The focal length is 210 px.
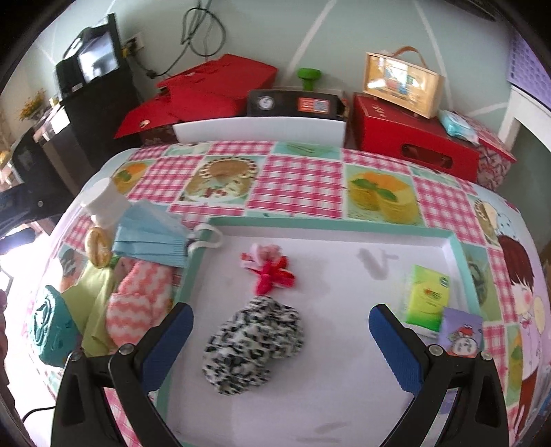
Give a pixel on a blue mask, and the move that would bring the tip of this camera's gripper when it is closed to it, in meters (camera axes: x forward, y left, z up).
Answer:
[148, 237], offset (0.069, 0.143, 0.042)

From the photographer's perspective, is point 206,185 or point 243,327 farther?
point 206,185

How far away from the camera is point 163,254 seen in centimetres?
20.1

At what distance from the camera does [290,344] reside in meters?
0.145

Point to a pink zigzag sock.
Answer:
(137, 303)

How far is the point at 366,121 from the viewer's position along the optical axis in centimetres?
36.1

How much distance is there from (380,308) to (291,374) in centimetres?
10.4

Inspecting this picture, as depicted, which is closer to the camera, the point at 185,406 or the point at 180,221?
the point at 185,406

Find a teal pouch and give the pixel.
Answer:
[52, 326]

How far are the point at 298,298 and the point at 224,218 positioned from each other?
0.371 feet

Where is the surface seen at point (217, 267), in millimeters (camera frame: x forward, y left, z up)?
(216, 65, -26)

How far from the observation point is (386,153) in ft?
1.266

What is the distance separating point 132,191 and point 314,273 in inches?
13.99

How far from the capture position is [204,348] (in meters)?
0.167

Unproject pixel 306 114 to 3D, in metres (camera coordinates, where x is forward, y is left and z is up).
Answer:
(0.360, -0.053, 0.253)

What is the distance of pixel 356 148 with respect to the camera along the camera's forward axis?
1.386 feet

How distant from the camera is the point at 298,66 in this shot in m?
0.485

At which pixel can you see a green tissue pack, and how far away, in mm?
(427, 295), 155 mm

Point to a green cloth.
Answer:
(94, 309)

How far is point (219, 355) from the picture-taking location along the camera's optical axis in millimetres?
128

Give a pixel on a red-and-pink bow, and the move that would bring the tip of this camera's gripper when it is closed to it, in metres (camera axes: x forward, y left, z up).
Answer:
(270, 271), offset (0.059, 0.009, 0.010)

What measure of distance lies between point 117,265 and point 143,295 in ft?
0.229

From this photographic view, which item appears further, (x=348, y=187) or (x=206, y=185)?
(x=206, y=185)
